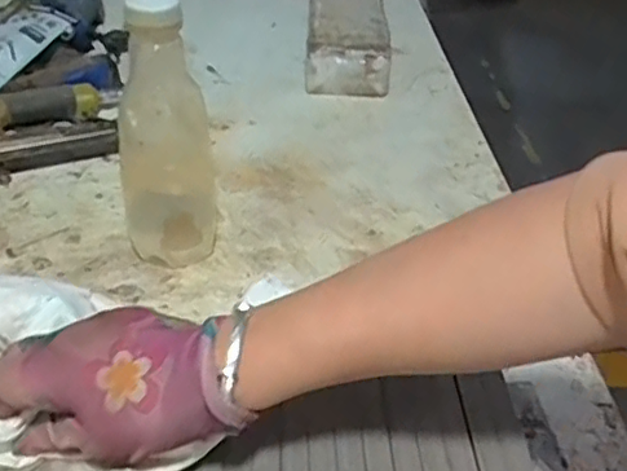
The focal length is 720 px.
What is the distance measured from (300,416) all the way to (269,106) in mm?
520

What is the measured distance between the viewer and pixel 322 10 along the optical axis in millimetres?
985

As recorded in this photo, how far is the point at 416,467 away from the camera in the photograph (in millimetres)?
391

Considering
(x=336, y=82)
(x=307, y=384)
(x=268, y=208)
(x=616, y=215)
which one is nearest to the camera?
(x=616, y=215)

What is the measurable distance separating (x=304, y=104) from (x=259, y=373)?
2.001 ft

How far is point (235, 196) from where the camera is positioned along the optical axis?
2.411 feet

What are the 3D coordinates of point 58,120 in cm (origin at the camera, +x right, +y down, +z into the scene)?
(-28.7, -12.9, 81.8)

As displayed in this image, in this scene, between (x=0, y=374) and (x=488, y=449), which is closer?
(x=0, y=374)

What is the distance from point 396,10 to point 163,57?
1.911 ft

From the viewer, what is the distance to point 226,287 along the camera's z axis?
0.619 m

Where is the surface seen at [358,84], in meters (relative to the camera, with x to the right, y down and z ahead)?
(0.057, -0.190, 0.907)

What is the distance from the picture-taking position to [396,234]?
0.686 meters

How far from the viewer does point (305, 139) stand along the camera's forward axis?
828 millimetres

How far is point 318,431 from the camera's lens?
16.02 inches

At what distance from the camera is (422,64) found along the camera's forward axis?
96.7 centimetres

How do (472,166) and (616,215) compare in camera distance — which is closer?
(616,215)

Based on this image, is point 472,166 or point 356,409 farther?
point 472,166

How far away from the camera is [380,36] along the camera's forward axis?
0.912 meters

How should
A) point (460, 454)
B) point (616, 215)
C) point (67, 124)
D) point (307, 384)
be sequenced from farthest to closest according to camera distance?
point (67, 124) > point (460, 454) > point (307, 384) > point (616, 215)

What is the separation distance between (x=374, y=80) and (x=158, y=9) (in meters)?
0.426

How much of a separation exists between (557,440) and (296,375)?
0.251m

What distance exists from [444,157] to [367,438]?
46.5 cm

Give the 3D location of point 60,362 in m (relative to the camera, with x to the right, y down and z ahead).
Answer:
(-0.122, 0.061, 0.350)
